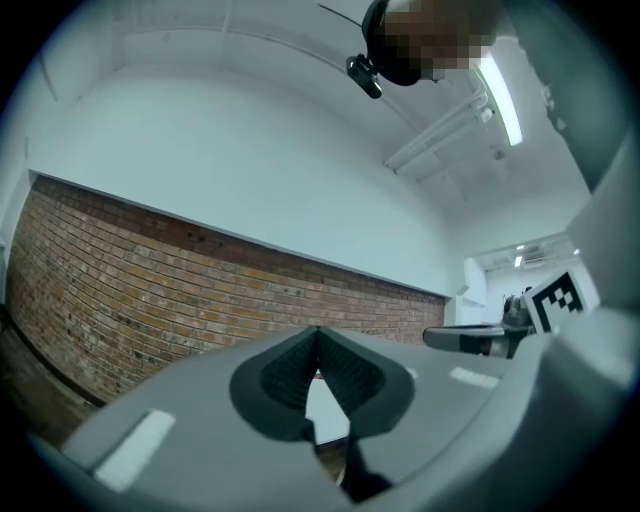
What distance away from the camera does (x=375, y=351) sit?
0.211 feet

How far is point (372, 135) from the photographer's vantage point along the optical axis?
4.941ft

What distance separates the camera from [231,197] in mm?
672

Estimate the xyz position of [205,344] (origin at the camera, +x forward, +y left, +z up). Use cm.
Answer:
(59.1, 58.2, -45.7)

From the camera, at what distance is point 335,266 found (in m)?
0.98

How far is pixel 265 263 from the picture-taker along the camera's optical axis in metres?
0.83

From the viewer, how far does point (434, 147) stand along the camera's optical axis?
1.19m

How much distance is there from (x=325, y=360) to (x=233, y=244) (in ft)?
2.73

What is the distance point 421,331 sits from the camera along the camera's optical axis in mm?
1476

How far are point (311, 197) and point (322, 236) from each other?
0.854 ft

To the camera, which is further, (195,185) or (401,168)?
(401,168)

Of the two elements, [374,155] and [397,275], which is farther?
[374,155]

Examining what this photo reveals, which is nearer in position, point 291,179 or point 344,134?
point 291,179

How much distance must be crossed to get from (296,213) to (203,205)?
486 mm

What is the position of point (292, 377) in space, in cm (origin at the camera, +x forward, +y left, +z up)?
(7.3, 1.6, -7.1)

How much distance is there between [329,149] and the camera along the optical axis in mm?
1094

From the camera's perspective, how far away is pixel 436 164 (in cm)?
161.4

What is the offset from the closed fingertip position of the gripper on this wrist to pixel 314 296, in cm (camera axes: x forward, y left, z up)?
(82.6, 4.2, -21.1)

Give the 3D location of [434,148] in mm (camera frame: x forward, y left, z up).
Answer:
(1199, -1247, 1162)

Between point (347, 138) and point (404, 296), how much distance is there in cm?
169.4

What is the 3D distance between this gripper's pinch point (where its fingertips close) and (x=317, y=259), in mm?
772

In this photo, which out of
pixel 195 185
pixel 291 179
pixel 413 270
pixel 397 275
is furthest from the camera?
pixel 413 270

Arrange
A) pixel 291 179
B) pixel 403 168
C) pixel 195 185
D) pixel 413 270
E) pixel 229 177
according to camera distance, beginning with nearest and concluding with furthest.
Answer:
pixel 195 185, pixel 229 177, pixel 291 179, pixel 413 270, pixel 403 168

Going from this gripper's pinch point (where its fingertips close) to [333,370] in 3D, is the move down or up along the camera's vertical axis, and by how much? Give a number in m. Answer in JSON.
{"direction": "down", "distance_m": 0.022}

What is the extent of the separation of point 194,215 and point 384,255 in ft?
4.11

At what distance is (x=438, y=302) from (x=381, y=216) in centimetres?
167.8

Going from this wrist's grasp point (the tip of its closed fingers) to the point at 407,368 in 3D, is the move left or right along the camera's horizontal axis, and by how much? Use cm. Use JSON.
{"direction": "right", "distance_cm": 2.7}
